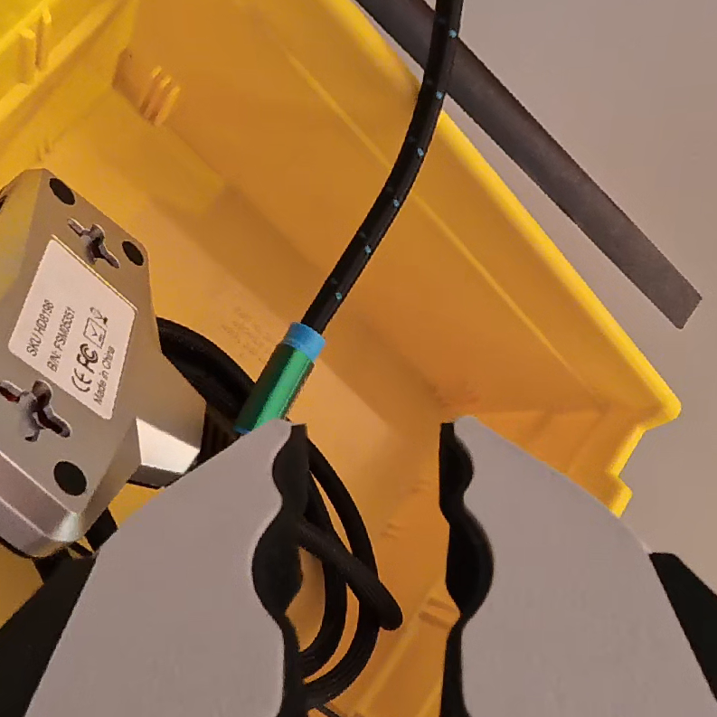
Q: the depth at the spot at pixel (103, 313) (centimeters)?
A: 17.8 cm
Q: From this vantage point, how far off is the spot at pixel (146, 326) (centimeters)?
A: 19.1 cm
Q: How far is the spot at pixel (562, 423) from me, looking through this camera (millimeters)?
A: 266 mm
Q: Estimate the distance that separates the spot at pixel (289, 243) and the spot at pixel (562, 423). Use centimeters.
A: 12.4 cm
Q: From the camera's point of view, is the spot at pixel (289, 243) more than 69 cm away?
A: no
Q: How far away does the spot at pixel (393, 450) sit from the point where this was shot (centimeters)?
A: 30.2 cm
